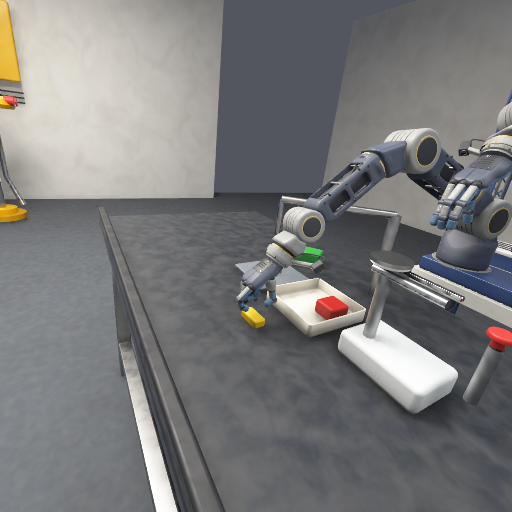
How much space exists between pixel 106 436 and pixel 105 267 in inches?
68.08

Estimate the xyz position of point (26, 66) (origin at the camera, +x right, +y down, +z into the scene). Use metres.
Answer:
(-3.023, -2.496, 3.915)

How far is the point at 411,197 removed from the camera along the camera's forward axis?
5395 millimetres

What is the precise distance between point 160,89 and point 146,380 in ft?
17.452

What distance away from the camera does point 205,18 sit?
185.53 inches

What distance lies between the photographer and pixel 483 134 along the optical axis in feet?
14.293

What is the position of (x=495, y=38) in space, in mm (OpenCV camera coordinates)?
(3321, -3016, 4122)

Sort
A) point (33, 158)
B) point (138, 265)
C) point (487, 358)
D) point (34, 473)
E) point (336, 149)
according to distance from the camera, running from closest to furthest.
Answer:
point (487, 358) < point (138, 265) < point (34, 473) < point (33, 158) < point (336, 149)

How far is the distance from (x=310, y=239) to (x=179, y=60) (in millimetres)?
5321

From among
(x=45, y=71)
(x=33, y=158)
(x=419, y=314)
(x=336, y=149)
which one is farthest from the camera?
(x=336, y=149)

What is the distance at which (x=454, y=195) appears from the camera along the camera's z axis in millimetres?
486

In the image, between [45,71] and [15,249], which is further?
[45,71]

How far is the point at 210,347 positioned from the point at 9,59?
5.050m

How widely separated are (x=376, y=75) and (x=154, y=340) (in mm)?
6839

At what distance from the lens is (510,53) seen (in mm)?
4001

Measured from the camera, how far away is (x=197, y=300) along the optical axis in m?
0.743

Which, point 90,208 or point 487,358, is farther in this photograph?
point 90,208

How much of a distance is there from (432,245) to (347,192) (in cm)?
453.4

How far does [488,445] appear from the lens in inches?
17.76

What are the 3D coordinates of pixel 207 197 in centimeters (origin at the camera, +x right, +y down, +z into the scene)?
(-95.7, -115.4, 586.6)

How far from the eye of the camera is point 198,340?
1.981 ft

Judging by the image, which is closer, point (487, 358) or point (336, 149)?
point (487, 358)

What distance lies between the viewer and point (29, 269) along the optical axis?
2.506 metres
